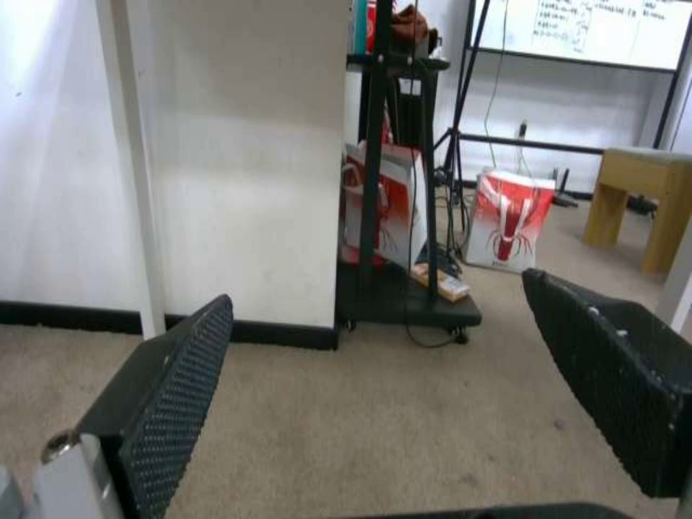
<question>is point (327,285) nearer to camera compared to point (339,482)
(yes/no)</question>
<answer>No</answer>
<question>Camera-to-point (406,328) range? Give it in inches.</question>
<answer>41.2</answer>
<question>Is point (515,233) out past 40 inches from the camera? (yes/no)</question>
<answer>Yes</answer>
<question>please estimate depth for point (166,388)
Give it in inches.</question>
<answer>3.1</answer>
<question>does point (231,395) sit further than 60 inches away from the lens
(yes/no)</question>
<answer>No</answer>
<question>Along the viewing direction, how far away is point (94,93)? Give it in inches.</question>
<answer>29.6</answer>
